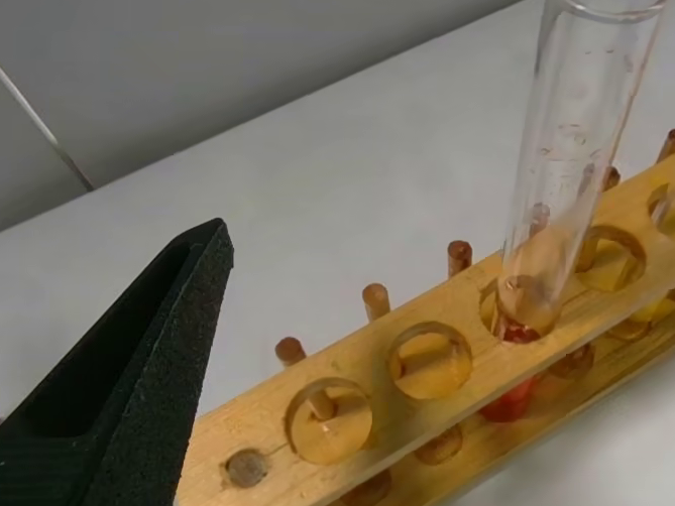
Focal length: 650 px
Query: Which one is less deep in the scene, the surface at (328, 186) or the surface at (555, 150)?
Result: surface at (555, 150)
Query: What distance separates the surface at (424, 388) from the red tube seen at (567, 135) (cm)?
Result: 8.2
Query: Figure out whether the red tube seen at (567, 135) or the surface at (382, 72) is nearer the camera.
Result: red tube seen at (567, 135)
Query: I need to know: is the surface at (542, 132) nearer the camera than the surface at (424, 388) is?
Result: Yes.
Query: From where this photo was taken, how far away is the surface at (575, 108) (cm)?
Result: 10.9
